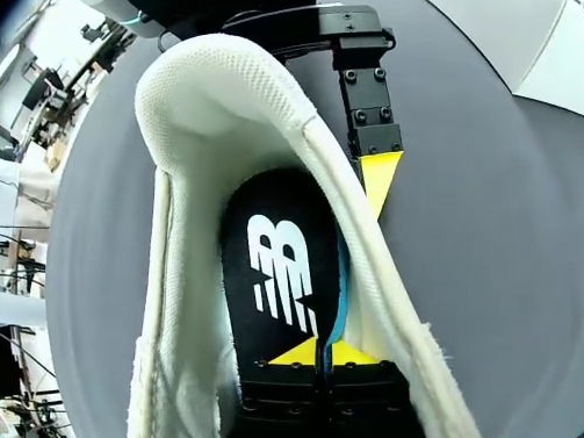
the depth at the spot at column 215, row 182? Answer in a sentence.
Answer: The spot at column 215, row 182 lies at roughly 9.7 cm from the camera.
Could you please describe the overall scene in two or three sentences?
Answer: A white shoe sits on a grey surface, seen from above through its opening, with a gripper's black and yellow jaws at the bottom edge. Another black mechanical arm with a yellow tip is beside the shoe. A cluttered room with cables and equipment is visible along the left side.
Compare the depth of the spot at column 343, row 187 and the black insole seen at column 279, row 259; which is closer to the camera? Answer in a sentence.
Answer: Between the spot at column 343, row 187 and the black insole seen at column 279, row 259, the one more in the foreground is the spot at column 343, row 187.
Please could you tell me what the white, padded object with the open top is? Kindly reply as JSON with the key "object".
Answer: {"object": "shoe"}
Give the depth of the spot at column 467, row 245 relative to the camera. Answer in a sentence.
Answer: The camera depth at the spot at column 467, row 245 is 12.0 cm.
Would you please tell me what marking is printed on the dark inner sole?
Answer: A white striped "NB" logo
